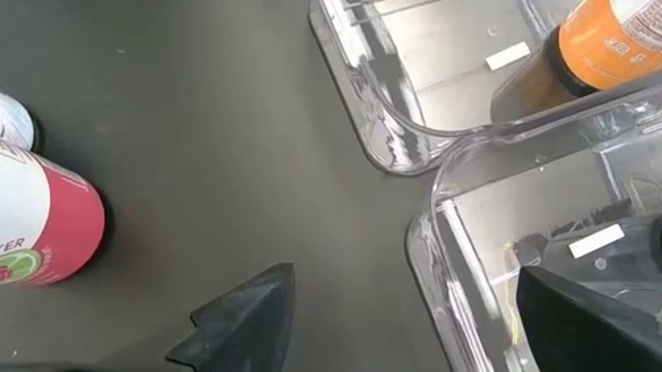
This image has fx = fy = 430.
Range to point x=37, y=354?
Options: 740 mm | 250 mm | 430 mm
250 mm
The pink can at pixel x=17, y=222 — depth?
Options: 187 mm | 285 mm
187 mm
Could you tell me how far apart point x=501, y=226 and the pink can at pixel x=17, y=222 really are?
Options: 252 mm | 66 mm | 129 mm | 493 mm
252 mm
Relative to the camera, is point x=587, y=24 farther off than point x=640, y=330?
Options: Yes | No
Yes
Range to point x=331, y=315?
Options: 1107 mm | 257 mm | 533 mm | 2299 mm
257 mm
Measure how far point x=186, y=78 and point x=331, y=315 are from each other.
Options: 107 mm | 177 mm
177 mm
